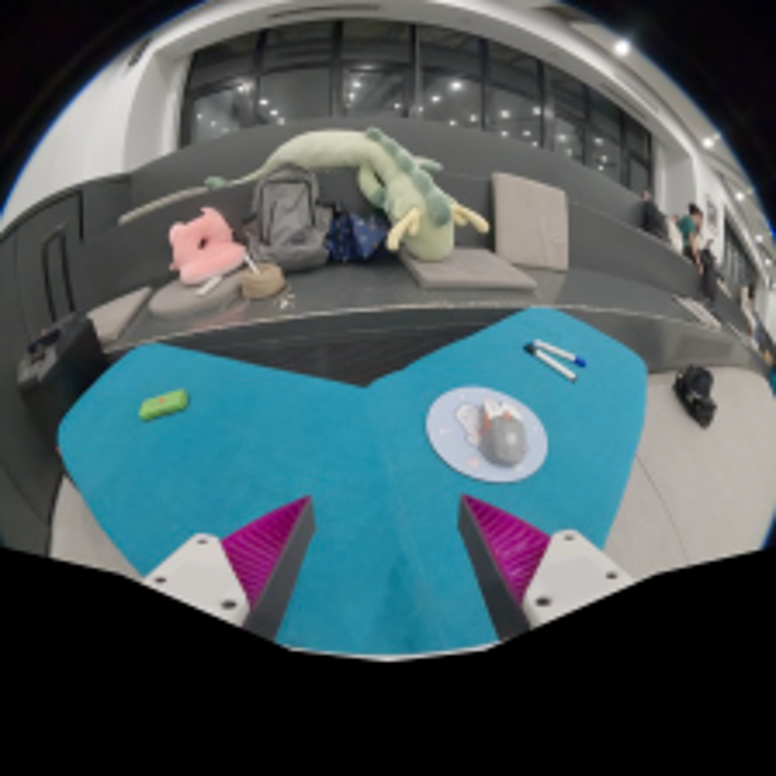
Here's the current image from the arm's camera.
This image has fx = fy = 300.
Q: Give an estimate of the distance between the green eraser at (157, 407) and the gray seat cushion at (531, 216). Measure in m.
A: About 1.608 metres, straight-line.
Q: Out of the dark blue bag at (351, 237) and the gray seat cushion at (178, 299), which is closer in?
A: The gray seat cushion is nearer.
